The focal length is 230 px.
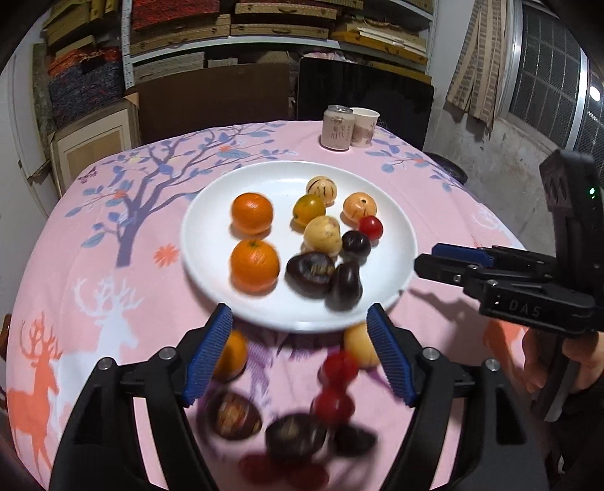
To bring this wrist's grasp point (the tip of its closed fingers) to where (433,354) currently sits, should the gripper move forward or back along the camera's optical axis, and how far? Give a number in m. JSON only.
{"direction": "back", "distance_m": 0.062}

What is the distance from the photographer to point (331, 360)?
156mm

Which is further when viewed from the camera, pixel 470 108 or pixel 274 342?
pixel 470 108

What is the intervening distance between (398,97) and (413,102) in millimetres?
145

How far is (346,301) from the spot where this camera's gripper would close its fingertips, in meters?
0.066

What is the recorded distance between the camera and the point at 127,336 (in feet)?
0.547

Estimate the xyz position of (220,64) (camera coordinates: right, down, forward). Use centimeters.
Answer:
(-41.9, -98.7, 89.8)

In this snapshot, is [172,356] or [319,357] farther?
[319,357]

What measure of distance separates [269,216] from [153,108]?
1187mm

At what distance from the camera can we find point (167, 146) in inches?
17.03

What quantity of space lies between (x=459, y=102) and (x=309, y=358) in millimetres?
1674

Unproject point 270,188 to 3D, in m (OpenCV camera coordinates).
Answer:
(-0.040, -0.086, 0.320)

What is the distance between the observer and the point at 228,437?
11.6cm

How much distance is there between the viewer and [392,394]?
158mm

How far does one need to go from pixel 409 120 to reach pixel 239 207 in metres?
1.593

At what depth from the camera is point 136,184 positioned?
32.9cm

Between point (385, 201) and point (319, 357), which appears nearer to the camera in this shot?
point (319, 357)

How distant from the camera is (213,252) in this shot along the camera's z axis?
23.1 centimetres

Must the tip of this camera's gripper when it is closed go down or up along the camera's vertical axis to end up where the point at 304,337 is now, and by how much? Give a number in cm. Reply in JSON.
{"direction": "down", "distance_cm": 4.1}

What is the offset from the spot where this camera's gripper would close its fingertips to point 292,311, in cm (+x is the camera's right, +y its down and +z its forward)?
(-0.5, 2.0, 6.7)

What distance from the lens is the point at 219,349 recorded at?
0.314 feet

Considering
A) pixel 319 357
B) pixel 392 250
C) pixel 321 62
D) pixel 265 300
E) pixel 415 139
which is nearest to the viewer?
pixel 319 357

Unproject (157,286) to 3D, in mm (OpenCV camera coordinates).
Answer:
(-147, 39, 208)

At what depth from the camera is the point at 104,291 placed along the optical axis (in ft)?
0.630

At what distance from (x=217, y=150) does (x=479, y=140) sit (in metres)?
1.572

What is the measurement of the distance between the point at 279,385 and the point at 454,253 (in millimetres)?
185

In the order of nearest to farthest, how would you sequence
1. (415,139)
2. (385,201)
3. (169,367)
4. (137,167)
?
(169,367) < (385,201) < (137,167) < (415,139)
